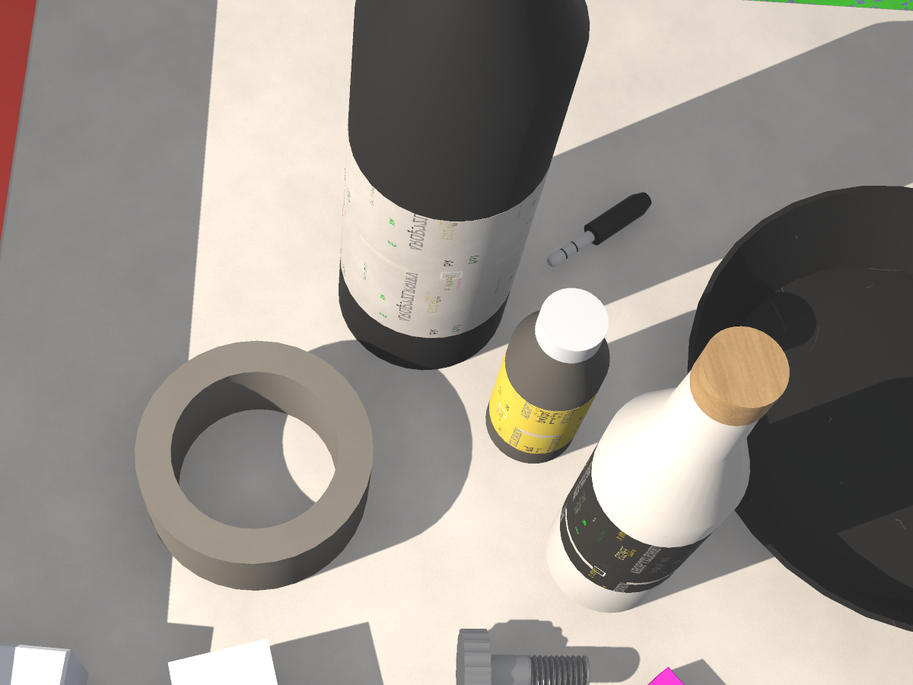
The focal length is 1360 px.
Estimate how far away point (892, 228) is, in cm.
73.2
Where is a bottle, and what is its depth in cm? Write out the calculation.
Pixel: (665, 475)
Endpoints: (615, 415), (724, 519)
Apparent size = sqrt((724 - 615)**2 + (519 - 415)**2) = 151 px
True size ~ 5.8 cm
Depth = focal length * true size / apparent size = 1360 * 5.8 / 151 = 52.2 cm
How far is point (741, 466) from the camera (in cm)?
51.7
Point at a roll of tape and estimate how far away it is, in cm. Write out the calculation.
Pixel: (227, 394)
Endpoints: (254, 341), (254, 590)
Apparent size = 590 - 341 = 249 px
True size ~ 11.6 cm
Depth = focal length * true size / apparent size = 1360 * 11.6 / 249 = 63.4 cm
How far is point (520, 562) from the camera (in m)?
0.660
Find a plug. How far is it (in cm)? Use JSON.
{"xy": [605, 226], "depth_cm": 72.8}
